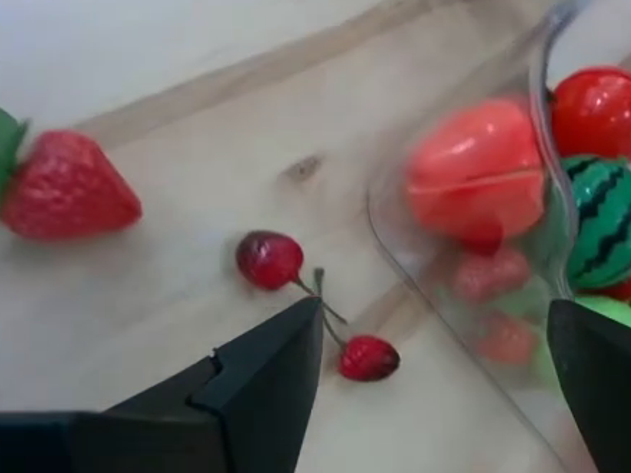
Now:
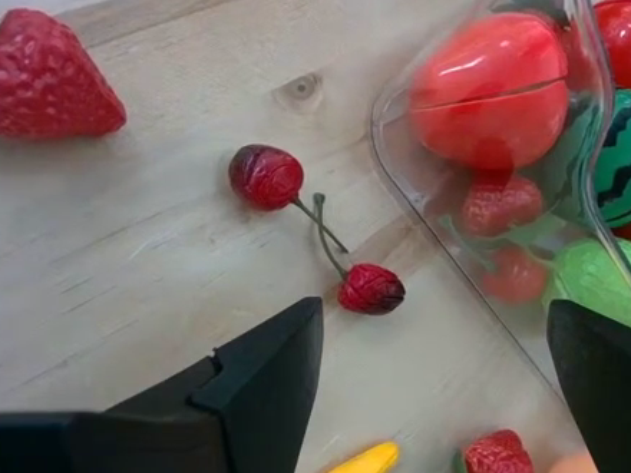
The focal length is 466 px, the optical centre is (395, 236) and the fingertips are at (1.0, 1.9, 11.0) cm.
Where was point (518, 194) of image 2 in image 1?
[506, 264]
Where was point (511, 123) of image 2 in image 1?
[497, 202]
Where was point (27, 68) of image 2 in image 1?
[60, 186]
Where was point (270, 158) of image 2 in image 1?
[273, 245]
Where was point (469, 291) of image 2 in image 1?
[463, 353]
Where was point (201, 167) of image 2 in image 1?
[209, 249]
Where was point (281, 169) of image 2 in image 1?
[283, 255]
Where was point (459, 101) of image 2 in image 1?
[449, 182]
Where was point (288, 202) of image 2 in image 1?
[290, 282]
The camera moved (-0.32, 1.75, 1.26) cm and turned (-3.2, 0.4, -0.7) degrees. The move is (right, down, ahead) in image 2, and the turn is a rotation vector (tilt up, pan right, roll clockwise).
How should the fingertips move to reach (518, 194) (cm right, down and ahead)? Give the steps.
Same point in image 1: (506, 264)
Lens distortion: small
With the camera's turn undone = (506, 264) rotated by (3.2, -0.4, 0.7) degrees = (502, 239)
Parallax in y = 239 - 194 = 45 px
Pixels from centre = 239 - 236 = 3 px
Depth = (focal length * move down - pixels from centre * move ahead) / parallax = (466 * 1.75 - 3 * 1.26) / 45 = (815.5 - 3.78) / 45 = 811.72 / 45 = 18.0 cm
Right of the camera = (x - centre x) * depth / focal length = (518 - 395) * 18.0 / 466 = 4.8 cm
Down from the camera = (y - centre y) * depth / focal length = (194 - 236) * 18.0 / 466 = -1.6 cm
Offset = (right, down, depth) - fingertips = (4.8, -1.6, 18.0) - (1.0, 1.9, 11.0) = (3.8, -3.5, 7.0) cm
Between the fingers? no
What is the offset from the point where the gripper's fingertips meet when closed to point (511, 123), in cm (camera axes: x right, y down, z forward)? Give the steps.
Same point in image 1: (497, 202)
Lens distortion: small
With the camera's turn undone = (497, 202) rotated by (3.2, -0.4, 0.7) degrees = (495, 177)
Parallax in y = 177 - 123 = 54 px
Pixels from centre = 177 - 236 = -59 px
Depth = (focal length * move down - pixels from centre * move ahead) / parallax = (466 * 1.75 - (-59) * 1.26) / 54 = (815.5 - (-74.34)) / 54 = 889.84 / 54 = 16.5 cm
Right of the camera = (x - centre x) * depth / focal length = (511 - 395) * 16.5 / 466 = 4.1 cm
Down from the camera = (y - centre y) * depth / focal length = (123 - 236) * 16.5 / 466 = -4.0 cm
Offset = (right, down, depth) - fingertips = (4.1, -4.0, 16.5) - (1.0, 1.9, 11.0) = (3.1, -5.9, 5.5) cm
Between the fingers? no
